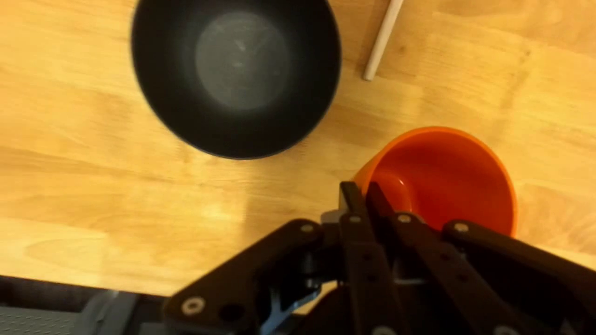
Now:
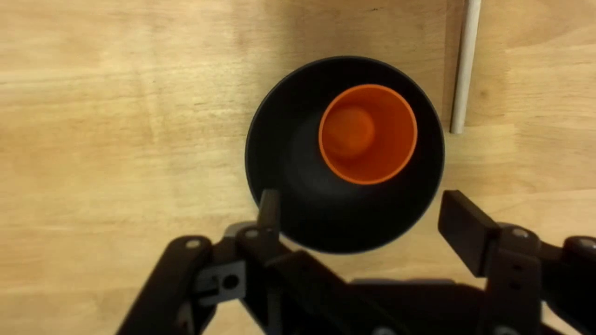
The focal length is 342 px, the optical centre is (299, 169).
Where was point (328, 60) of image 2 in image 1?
out of view
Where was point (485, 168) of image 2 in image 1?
[385, 123]
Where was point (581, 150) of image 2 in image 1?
[473, 131]
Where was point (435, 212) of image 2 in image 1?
[328, 152]
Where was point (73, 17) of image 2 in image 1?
out of view
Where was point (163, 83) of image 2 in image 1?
out of view
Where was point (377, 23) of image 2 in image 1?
out of view
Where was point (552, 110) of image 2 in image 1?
[459, 86]
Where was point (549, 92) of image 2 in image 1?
[461, 67]
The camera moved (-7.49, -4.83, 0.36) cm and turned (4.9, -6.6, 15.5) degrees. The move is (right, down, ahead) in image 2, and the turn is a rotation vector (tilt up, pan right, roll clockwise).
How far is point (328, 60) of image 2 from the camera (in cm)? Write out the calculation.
Same point in image 1: out of view, so can't triangulate
Depth by eye ≈ 28.3 cm
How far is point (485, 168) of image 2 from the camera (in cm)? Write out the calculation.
Same point in image 1: (385, 123)
Lens distortion: small
With the camera's turn undone = (385, 123) rotated by (-4.9, 6.6, -15.5) degrees = (415, 124)
Disparity in x = 415 − 485 = -70 px
Pixels from centre = 415 − 299 = 116 px
Depth = (focal length × move right − pixels from centre × move ahead) / disparity = (342 × (-7.49) − 116 × 0.36) / (-70) = (-2561.58 − 41.76) / (-70) = -2603.34 / (-70) = 37.2 cm
